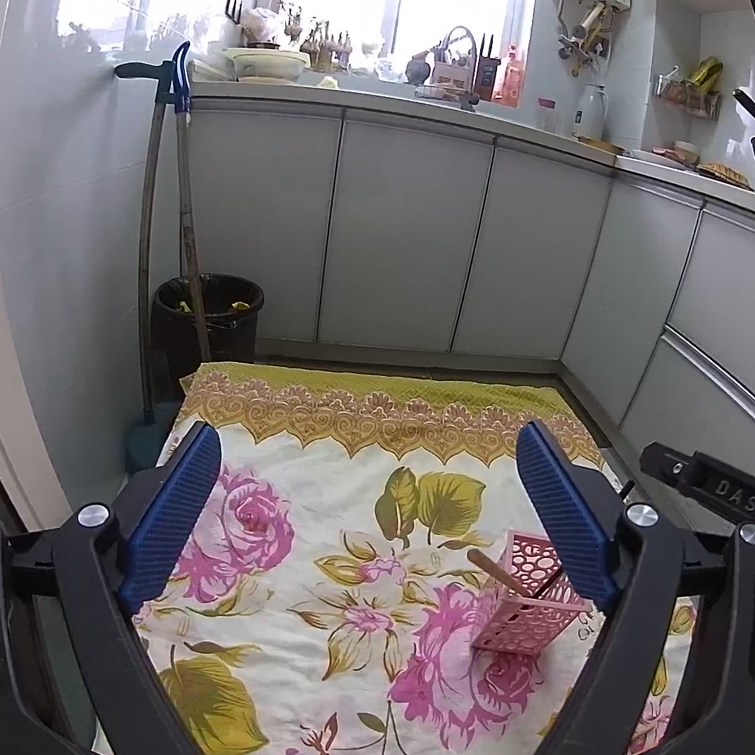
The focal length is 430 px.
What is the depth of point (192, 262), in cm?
67.3
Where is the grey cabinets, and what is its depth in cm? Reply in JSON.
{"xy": [406, 233], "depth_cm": 112.2}
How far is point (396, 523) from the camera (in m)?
0.431
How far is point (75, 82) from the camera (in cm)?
43.0
